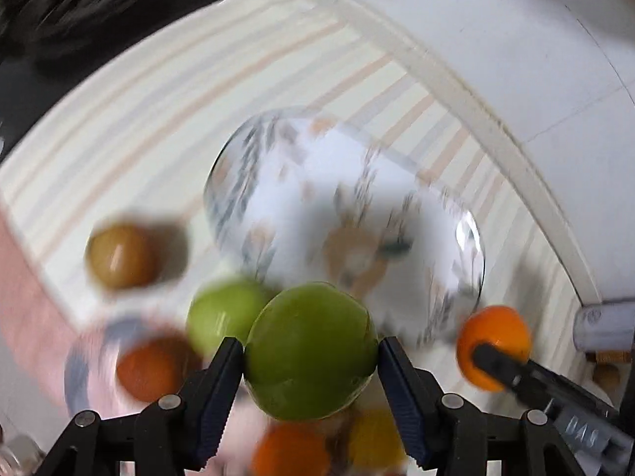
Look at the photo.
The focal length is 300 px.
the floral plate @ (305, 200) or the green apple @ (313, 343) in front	The green apple
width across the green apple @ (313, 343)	0.051 meters
